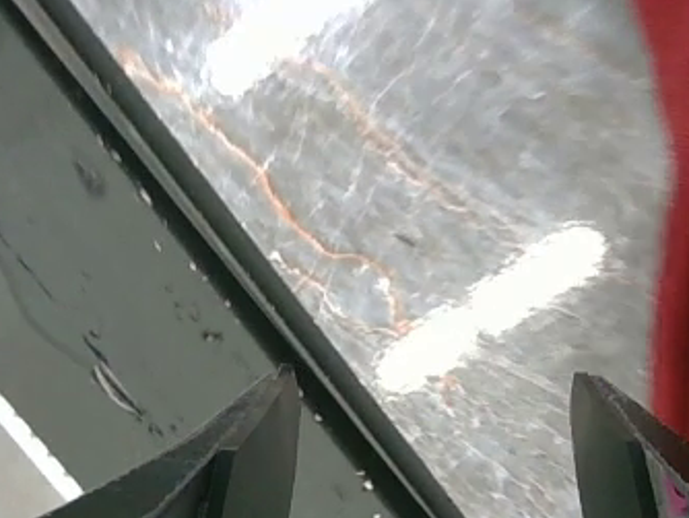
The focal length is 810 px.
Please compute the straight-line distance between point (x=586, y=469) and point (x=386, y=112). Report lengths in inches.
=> 6.2
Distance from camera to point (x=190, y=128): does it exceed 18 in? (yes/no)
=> No
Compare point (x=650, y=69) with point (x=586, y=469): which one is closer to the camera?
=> point (x=586, y=469)
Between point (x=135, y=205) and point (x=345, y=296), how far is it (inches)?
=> 3.3
